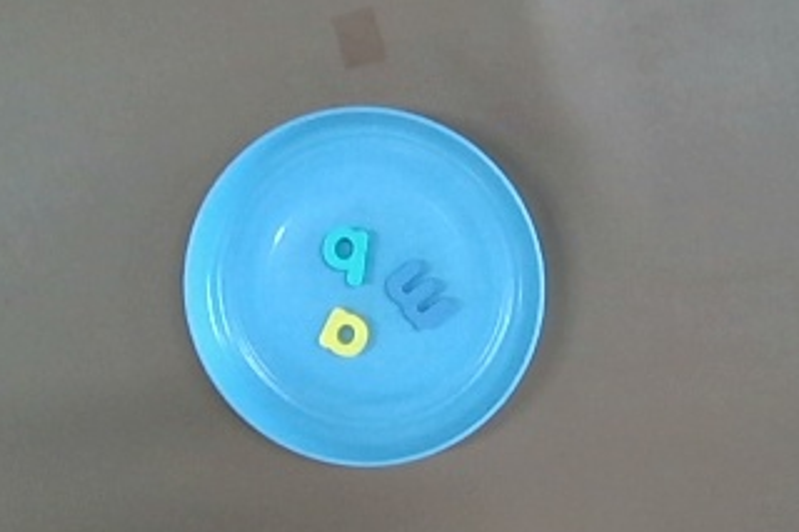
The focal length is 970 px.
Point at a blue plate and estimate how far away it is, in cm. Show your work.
Location: (368, 285)
Edges: (186, 287), (543, 287)
Size in pixels = 543 - 186 = 357 px
Actual size ~ 19.6 cm
Distance = focal length * actual size / size in pixels = 970 * 19.6 / 357 = 53.3 cm
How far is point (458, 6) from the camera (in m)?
0.535
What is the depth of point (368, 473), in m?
0.565
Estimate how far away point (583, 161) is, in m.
0.544
